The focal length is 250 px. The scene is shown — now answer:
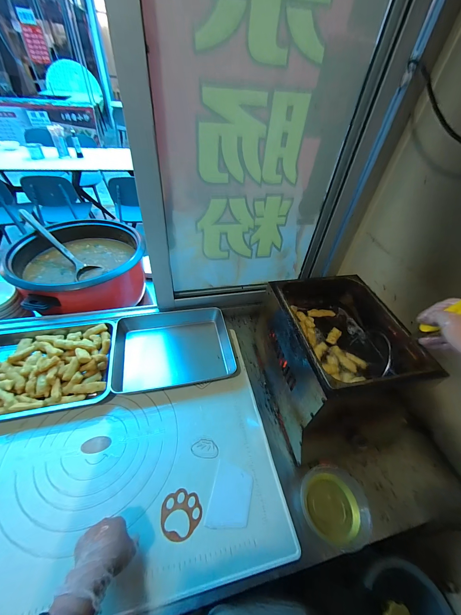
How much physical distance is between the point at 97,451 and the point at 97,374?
0.664 feet

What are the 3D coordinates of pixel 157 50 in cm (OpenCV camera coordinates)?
(-13.5, -47.7, 46.0)

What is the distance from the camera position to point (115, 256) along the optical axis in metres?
1.091

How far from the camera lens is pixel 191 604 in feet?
1.432

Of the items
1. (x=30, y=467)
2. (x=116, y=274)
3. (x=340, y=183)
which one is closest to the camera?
(x=30, y=467)

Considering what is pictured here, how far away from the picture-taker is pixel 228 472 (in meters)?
0.587

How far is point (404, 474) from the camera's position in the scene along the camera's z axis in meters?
0.612

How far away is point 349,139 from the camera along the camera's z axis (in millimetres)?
646

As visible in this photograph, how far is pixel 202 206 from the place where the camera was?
27.46 inches

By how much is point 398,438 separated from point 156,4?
106.4cm

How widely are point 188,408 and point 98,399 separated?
24.4 cm

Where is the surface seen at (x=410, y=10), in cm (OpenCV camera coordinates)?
(35.6, -58.6, 48.9)

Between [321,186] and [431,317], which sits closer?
[431,317]

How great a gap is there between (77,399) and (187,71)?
805mm

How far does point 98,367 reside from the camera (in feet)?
2.341

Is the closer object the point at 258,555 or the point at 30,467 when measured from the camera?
the point at 258,555

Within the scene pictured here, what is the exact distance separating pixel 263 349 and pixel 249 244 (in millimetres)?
346

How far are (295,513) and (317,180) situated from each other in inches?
33.36

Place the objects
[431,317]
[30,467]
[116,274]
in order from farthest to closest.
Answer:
1. [116,274]
2. [30,467]
3. [431,317]

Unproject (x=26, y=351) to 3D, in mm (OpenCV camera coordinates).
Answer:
(-617, 133, 747)

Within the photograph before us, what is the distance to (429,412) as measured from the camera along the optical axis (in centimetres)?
67.6

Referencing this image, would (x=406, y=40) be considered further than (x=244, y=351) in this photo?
No

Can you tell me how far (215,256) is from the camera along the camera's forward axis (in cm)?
82.2
